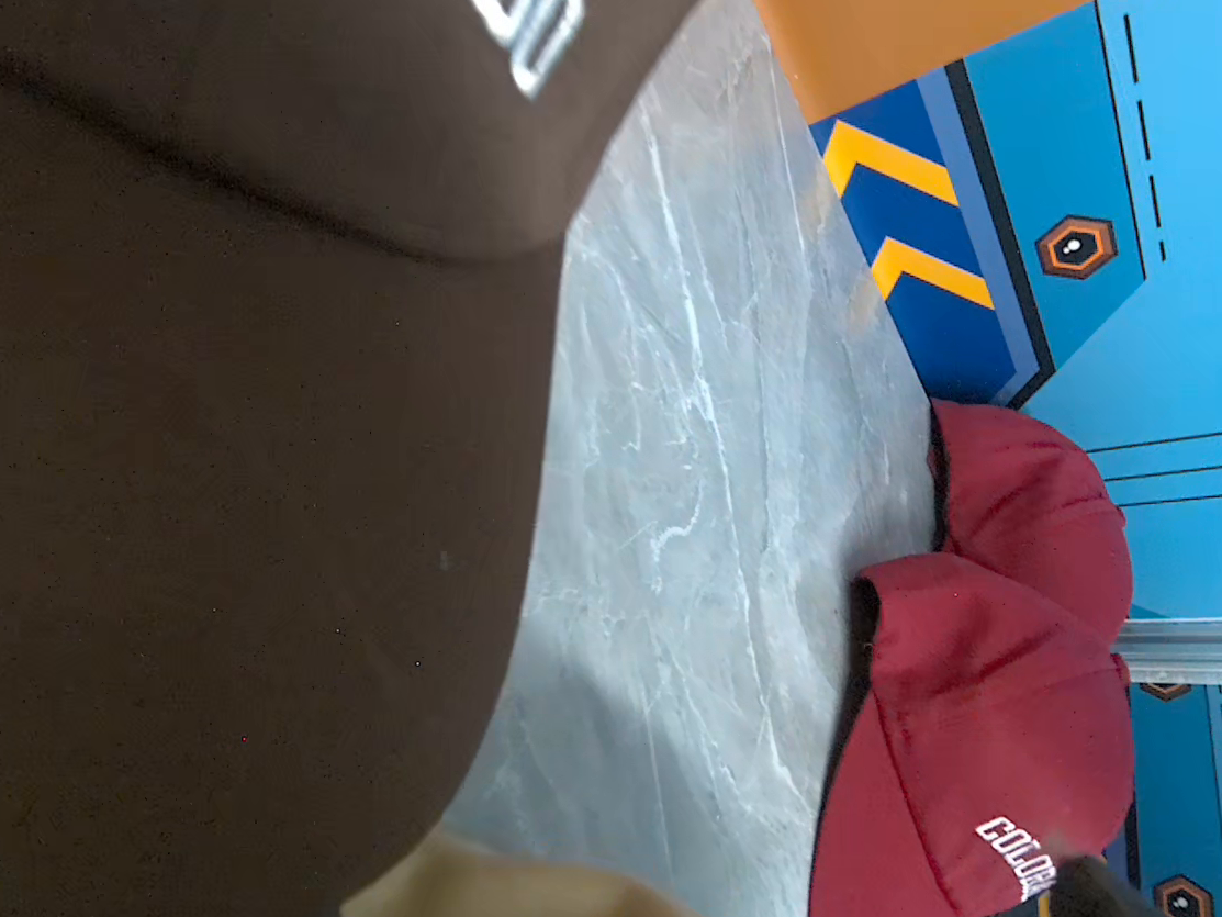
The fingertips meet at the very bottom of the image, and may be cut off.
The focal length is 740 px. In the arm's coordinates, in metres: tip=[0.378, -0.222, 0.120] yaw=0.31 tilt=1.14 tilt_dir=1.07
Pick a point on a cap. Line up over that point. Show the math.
Cap: pixel (983, 775)
Spot straight below the gripper: (275, 811)
Offset right in the picture ~ 0.277 m
Offset up in the picture ~ -0.024 m (measured parallel to the ground, though from here the point appears above the landing spot)
Picture right, in the arm's axes = (cos(yaw), sin(yaw)) = (cos(0.31), sin(0.31)) = (0.952, 0.305)
Picture up, in the arm's axes = (-sin(yaw), cos(yaw)) = (-0.305, 0.952)
Move = offset right * picture right + offset up * picture up = 0.277 * (0.952, 0.305) + (-0.024) * (-0.305, 0.952) = (0.271, 0.062) m
New position = tip + move = (0.378, -0.222) + (0.271, 0.062) = (0.649, -0.160) m
Distance to move = sqrt(0.271**2 + 0.062**2) = 0.278 m
Lined up to begin with (within 0.02 m)? 0.278 >= 0.02, so no
